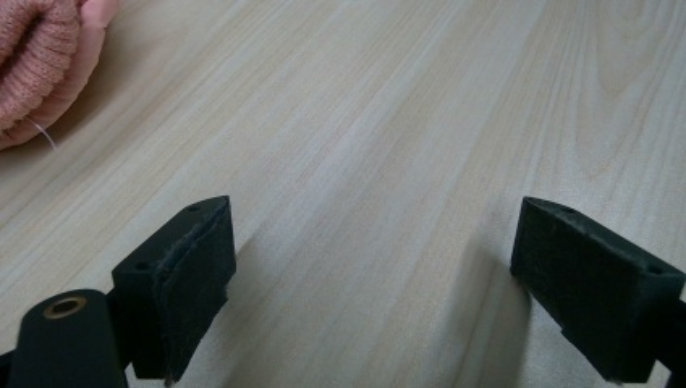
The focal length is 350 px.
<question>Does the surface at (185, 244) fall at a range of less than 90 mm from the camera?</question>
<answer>yes</answer>
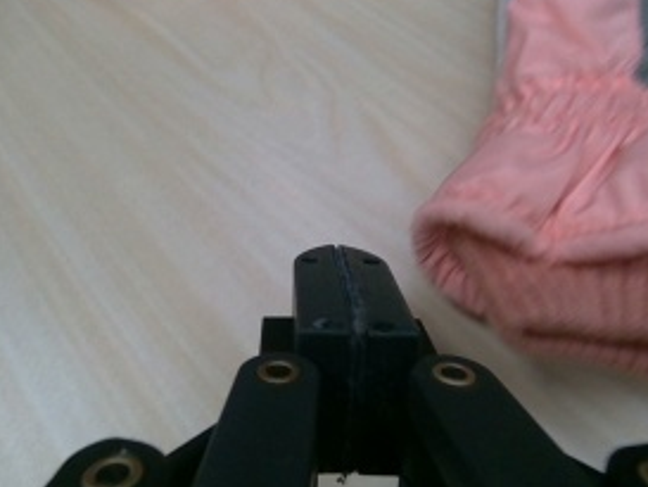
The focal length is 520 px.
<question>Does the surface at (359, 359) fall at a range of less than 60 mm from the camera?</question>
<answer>no</answer>
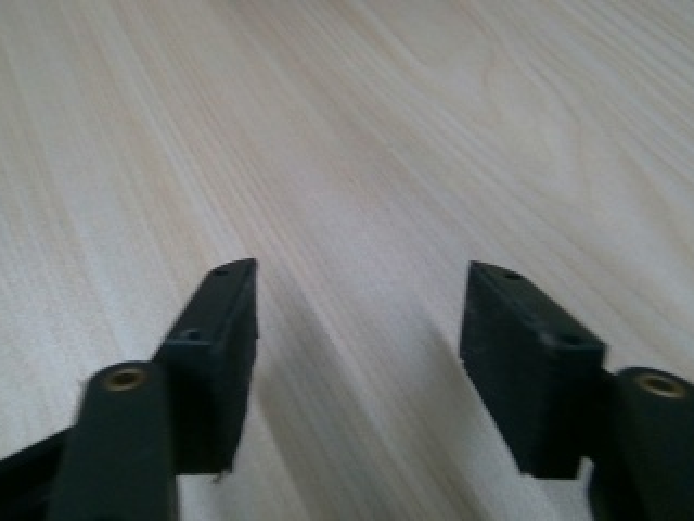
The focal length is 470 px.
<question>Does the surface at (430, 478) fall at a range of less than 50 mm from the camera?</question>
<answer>no</answer>
